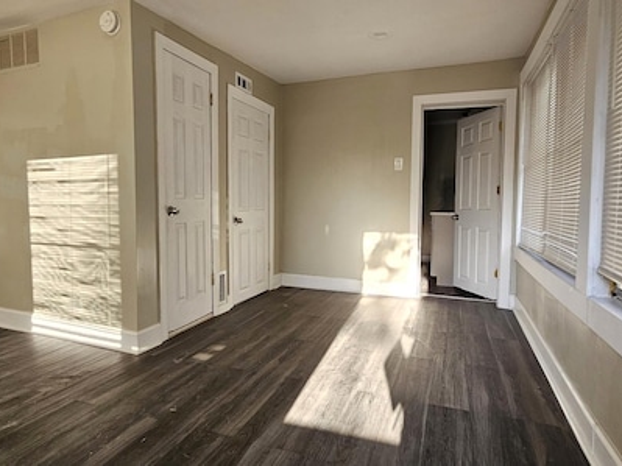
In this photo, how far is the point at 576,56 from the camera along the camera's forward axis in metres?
2.34

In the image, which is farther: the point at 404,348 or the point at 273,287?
the point at 273,287

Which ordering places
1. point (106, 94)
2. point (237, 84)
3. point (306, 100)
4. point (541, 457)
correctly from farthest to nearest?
1. point (306, 100)
2. point (237, 84)
3. point (106, 94)
4. point (541, 457)

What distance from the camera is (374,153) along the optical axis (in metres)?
4.59

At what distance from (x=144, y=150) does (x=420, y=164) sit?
278cm

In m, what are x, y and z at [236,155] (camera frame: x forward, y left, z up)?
(3.98, 0.73, 0.74)

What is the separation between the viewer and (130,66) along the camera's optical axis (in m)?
2.68

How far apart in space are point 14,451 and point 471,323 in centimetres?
327

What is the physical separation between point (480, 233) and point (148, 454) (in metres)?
3.80

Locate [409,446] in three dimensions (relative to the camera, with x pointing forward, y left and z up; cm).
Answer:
(182, -41, -91)

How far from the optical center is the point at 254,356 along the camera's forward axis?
280cm

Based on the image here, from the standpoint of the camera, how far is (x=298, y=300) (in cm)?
438

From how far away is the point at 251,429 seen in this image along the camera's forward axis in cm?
190

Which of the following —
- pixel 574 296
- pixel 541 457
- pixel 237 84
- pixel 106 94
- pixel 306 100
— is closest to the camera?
pixel 541 457

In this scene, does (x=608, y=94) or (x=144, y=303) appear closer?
(x=608, y=94)

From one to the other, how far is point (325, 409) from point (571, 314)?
4.41 ft

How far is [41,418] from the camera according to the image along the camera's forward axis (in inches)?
75.9

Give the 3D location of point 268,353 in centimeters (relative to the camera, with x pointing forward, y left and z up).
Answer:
(286, 30, -82)

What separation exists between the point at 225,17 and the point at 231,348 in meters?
2.37

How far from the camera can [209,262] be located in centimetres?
361

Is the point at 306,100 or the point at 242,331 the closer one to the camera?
the point at 242,331

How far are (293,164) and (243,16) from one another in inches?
82.5

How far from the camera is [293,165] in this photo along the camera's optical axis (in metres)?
4.92
